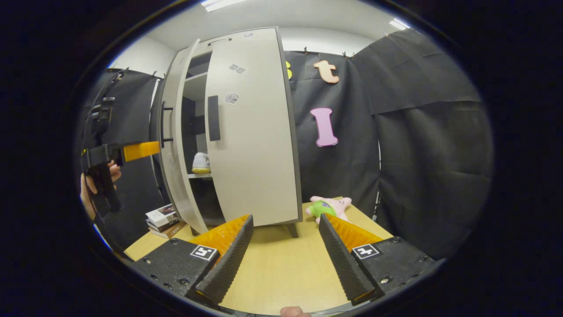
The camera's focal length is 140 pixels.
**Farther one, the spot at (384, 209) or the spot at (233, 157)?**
Between the spot at (233, 157) and the spot at (384, 209), the one that lies farther from the camera is the spot at (384, 209).

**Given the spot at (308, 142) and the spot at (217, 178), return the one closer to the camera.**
Of the spot at (308, 142) and the spot at (217, 178), the one in front from the camera's view is the spot at (217, 178).

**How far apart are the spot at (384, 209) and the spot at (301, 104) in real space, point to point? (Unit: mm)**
Between the spot at (384, 209) and the spot at (301, 104), the distance is 1169 mm.

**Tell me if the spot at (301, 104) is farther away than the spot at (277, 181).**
yep

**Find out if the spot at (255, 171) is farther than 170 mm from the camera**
yep

